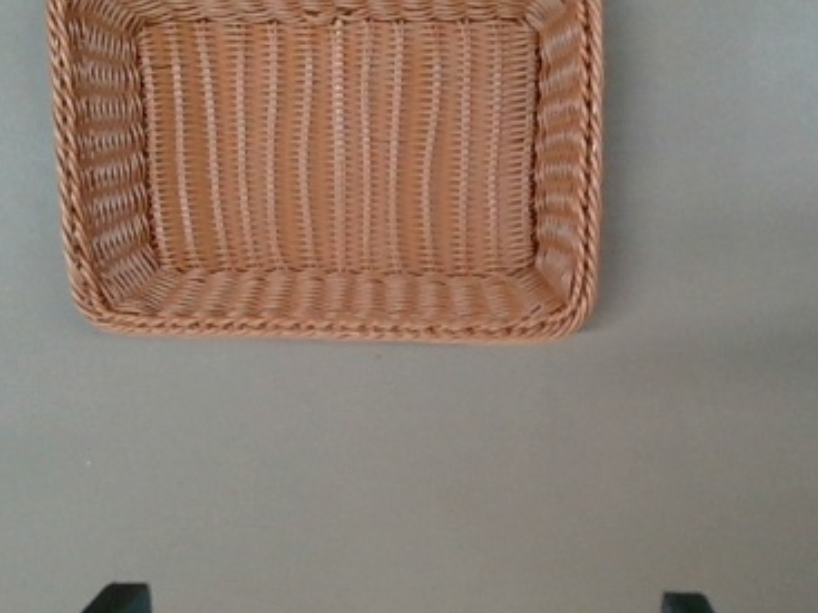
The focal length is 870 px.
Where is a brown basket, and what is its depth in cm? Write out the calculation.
Pixel: (324, 137)
Endpoints: (56, 141), (598, 141)
Apparent size = 598 - 56 = 542 px
Real size ≈ 34.4 cm
Distance = focal length * real size / apparent size = 870 * 34.4 / 542 = 55.2 cm
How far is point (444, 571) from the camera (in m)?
0.648
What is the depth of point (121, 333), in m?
0.571
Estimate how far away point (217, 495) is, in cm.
64.5
